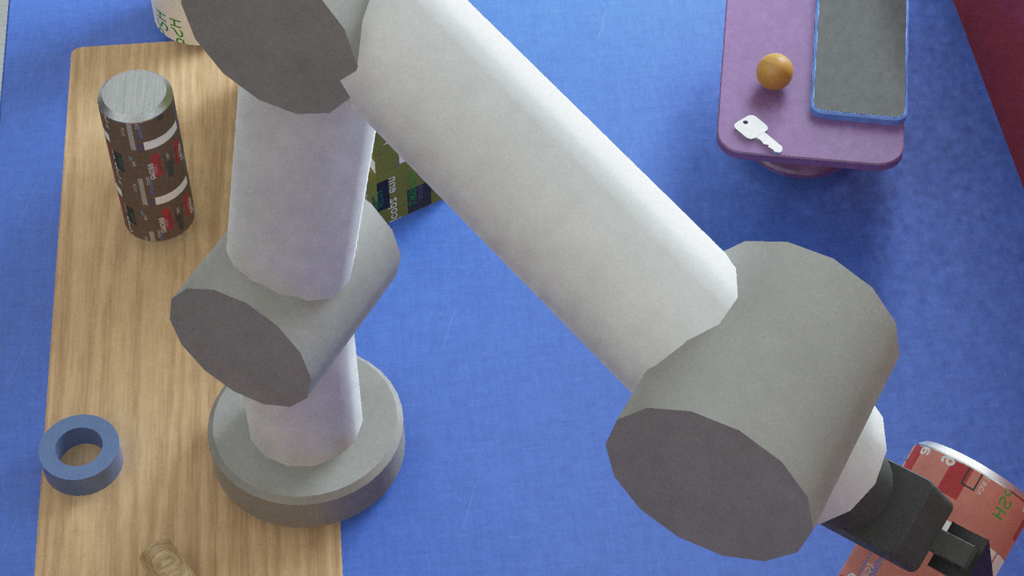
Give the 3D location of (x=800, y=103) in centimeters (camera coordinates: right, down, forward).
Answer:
(21.2, -13.5, 143.7)

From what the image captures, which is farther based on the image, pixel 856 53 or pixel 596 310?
pixel 856 53

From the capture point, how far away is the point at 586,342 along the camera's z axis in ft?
3.000

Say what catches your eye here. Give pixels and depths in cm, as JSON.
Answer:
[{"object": "can", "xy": [146, 154], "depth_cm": 138.9}]

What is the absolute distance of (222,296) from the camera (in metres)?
1.146

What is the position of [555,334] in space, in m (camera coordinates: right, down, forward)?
(0.031, 0.033, 1.409)

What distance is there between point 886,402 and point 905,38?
0.943 feet

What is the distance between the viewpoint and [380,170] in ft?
4.688

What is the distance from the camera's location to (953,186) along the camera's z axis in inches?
59.14

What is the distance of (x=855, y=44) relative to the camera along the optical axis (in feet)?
4.809

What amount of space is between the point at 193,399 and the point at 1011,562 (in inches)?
22.34

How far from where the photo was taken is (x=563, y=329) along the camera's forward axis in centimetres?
141.2

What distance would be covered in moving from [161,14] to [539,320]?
425 millimetres

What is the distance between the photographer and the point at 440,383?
4.529ft

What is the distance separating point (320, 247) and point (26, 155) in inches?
19.43

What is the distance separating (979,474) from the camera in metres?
1.063

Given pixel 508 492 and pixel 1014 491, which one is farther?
pixel 508 492

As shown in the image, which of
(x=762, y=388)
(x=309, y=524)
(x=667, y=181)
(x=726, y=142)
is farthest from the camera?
(x=667, y=181)
